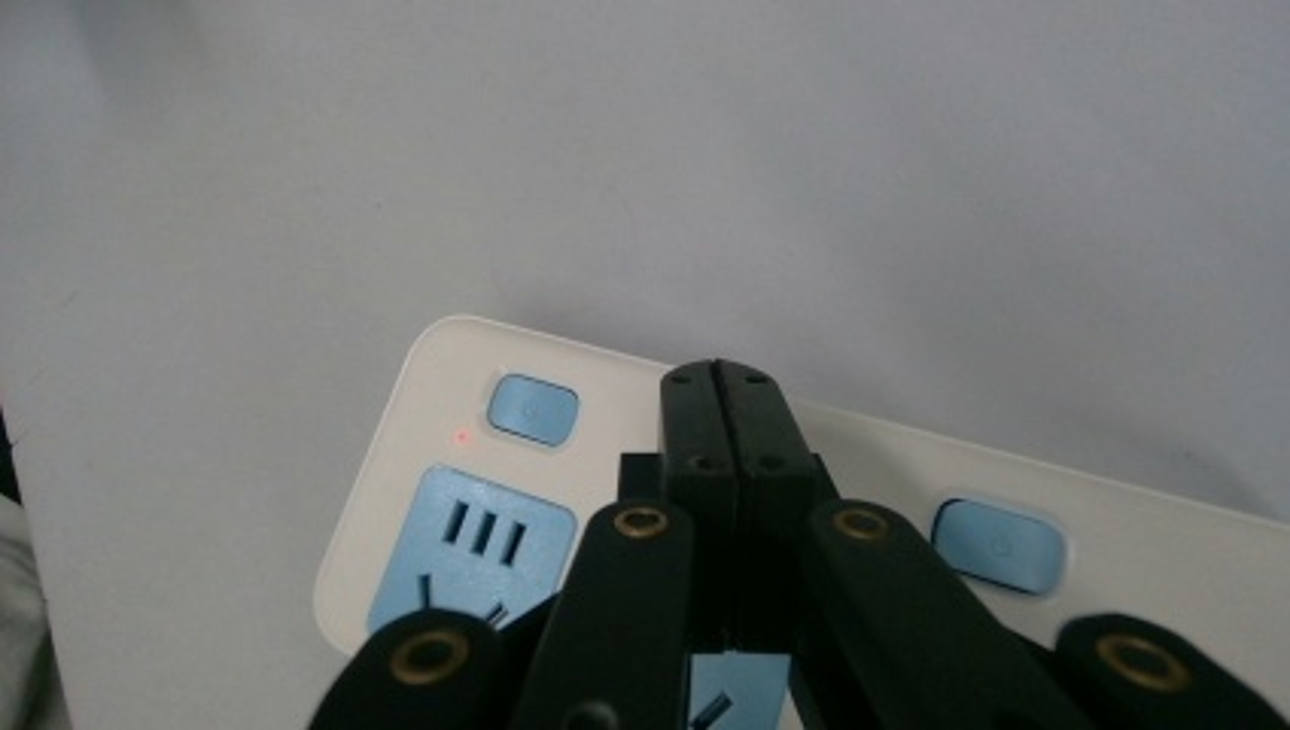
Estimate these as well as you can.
### Which vertical direction in the frame gets the power strip over to the socket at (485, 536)?
down

### Taking the power strip as the fixed target, in which direction, right or left, must the button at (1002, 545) travel within the frame?
left

### Imagine someone sliding the socket over to the button. Right or left, in the image?
right

